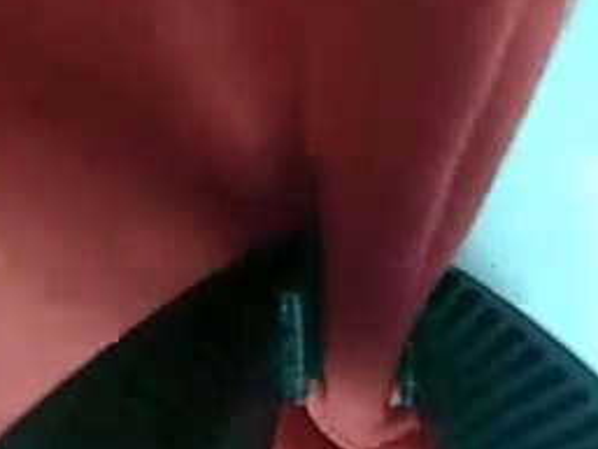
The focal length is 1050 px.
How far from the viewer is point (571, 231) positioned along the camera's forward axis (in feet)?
0.481

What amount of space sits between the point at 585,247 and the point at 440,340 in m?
0.040

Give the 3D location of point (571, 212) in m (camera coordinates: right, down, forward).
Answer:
(0.038, -0.001, 0.145)

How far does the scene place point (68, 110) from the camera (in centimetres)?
13.6

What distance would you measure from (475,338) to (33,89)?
64 mm

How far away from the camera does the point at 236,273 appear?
0.421ft

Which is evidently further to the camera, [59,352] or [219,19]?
[59,352]

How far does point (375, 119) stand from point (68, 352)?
5.8 cm

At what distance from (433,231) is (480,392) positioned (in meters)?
0.028

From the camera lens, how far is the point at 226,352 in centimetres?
11.4

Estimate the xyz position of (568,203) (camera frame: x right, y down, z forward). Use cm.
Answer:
(3.8, -0.3, 14.5)

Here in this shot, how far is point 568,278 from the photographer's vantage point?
5.93 inches

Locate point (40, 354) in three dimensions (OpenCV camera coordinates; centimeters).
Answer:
(-3.6, 1.8, 15.5)

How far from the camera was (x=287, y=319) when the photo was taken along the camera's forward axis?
0.400 ft

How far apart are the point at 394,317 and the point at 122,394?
0.121 feet

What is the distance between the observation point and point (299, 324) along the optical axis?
0.409ft

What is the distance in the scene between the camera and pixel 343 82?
128 millimetres

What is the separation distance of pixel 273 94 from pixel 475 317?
3.7 cm

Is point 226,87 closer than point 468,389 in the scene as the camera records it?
No

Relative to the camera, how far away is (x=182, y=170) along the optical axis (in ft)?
0.454
